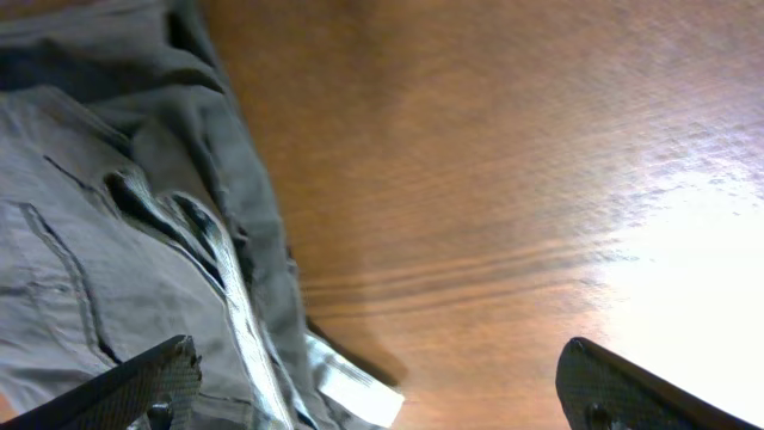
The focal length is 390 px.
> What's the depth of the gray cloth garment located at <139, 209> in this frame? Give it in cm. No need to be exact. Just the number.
18
